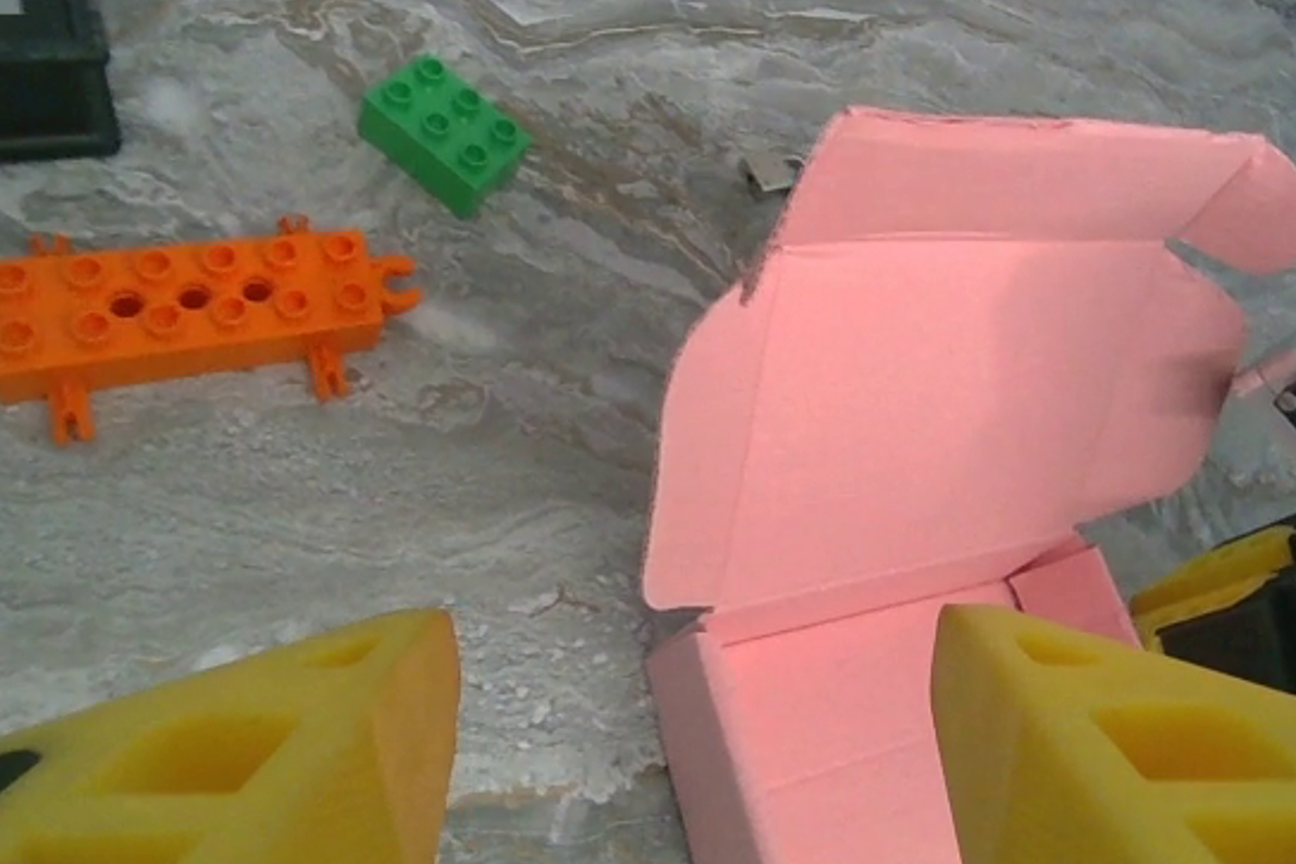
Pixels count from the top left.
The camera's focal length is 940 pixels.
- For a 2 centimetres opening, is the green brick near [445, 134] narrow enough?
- No.
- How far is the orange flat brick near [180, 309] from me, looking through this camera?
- Roughly 24.7 centimetres.
